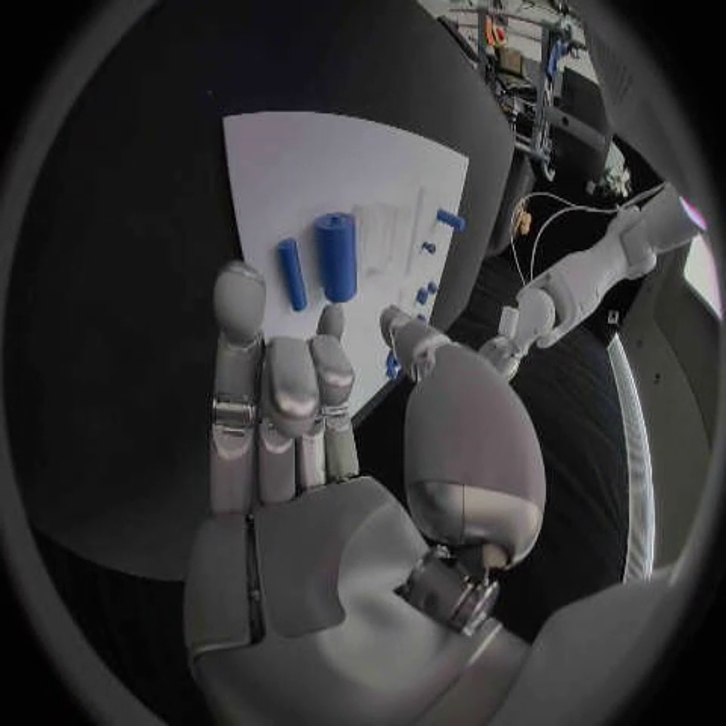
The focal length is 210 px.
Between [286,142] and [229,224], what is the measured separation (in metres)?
0.059

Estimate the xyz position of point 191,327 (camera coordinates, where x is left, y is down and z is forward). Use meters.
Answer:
(0.123, -0.021, 0.121)

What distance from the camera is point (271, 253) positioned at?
0.455ft

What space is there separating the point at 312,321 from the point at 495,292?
7.137 feet

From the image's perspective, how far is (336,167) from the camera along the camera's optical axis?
13.6cm

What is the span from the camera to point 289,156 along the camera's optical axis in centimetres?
10.9

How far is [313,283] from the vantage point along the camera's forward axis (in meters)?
0.183

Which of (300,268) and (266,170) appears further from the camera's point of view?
(300,268)

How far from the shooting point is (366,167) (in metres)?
0.154

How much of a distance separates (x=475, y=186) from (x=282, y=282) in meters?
0.436

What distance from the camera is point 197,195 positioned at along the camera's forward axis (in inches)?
3.35

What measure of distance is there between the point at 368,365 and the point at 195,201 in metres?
0.298

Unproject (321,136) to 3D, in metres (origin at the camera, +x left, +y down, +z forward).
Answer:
(0.026, -0.134, 0.115)

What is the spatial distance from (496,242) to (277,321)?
1592 millimetres

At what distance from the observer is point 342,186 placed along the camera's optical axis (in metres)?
0.150

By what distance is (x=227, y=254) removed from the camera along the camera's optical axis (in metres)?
0.119

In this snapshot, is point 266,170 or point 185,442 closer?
point 266,170

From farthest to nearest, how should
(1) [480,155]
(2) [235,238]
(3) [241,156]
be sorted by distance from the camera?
(1) [480,155], (2) [235,238], (3) [241,156]

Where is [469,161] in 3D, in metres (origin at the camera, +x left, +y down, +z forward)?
(-0.205, -0.293, 0.267)

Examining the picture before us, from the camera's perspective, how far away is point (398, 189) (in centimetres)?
19.3

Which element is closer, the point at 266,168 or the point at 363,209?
the point at 266,168

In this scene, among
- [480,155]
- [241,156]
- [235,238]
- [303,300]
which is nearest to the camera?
[241,156]

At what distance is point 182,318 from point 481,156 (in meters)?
0.521
